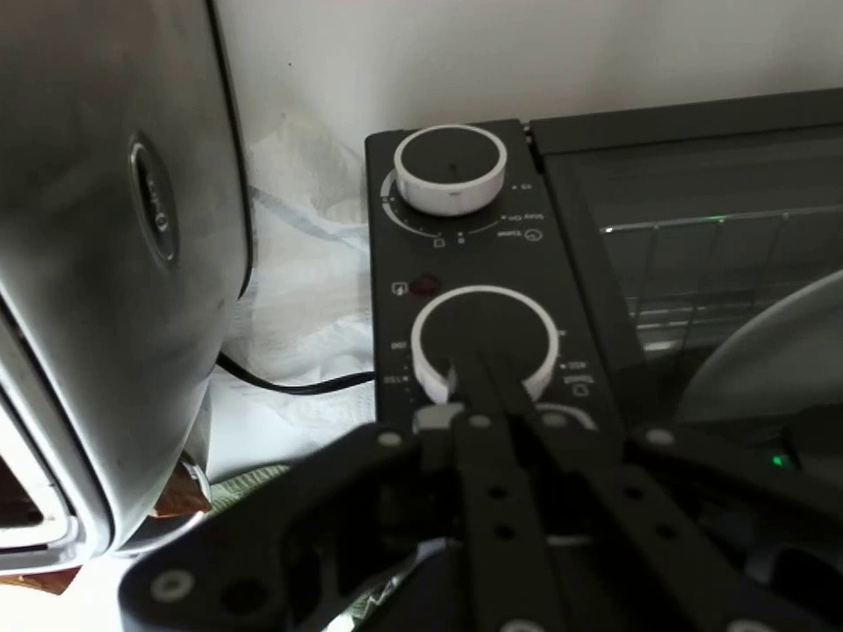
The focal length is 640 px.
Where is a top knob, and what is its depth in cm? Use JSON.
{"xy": [452, 156], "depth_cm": 23.8}
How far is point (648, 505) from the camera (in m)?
0.094
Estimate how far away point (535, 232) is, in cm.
22.9
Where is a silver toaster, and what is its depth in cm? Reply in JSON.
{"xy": [27, 233], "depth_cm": 14.7}
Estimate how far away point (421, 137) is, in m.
0.247
